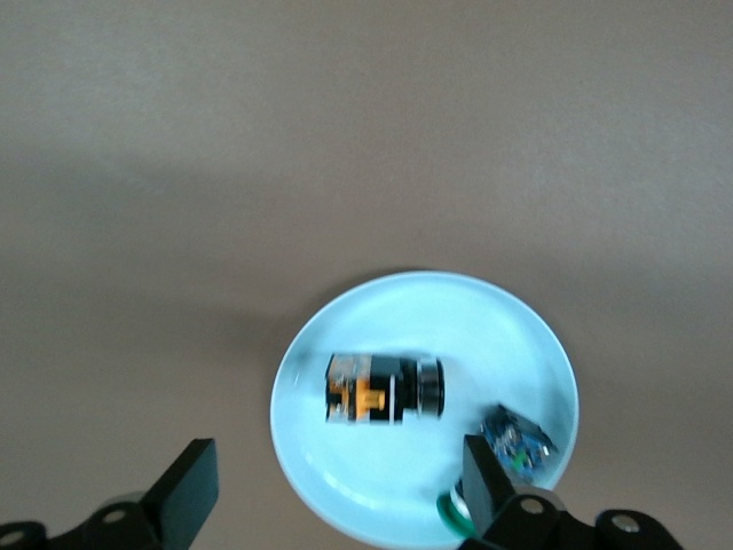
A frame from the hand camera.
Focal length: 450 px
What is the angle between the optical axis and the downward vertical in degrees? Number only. 12
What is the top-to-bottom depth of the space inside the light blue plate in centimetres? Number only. 1.5
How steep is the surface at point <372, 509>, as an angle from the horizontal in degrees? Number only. 31
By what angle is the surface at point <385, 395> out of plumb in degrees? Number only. 80
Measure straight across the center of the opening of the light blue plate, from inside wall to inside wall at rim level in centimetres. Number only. 17.5
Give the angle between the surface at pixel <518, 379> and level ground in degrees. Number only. 3
